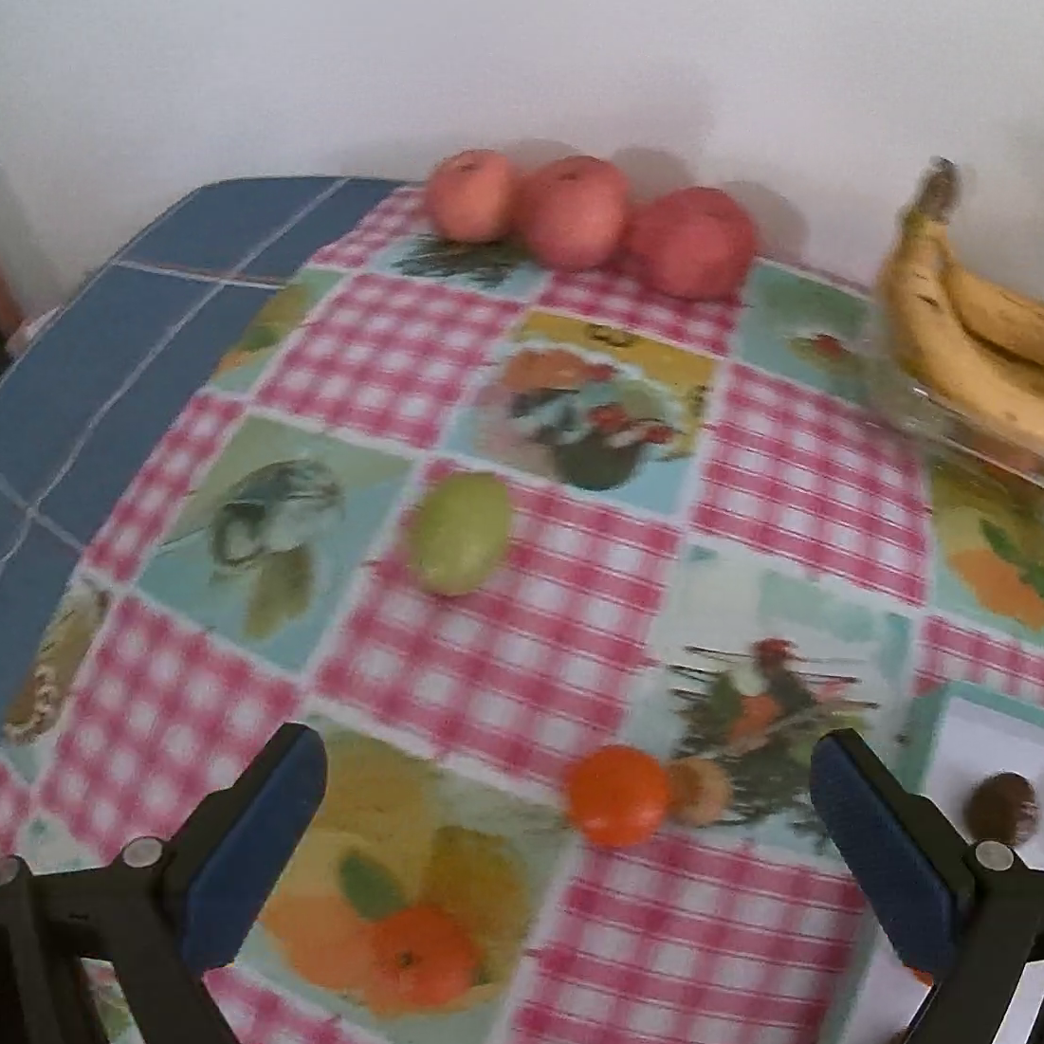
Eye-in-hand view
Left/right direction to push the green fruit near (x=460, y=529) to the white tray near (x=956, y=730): right.
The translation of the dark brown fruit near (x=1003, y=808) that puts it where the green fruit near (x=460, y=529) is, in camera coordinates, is 21.5 cm left, 11.1 cm up and 4.8 cm forward.
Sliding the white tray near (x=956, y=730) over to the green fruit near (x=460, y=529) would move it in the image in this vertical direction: up.
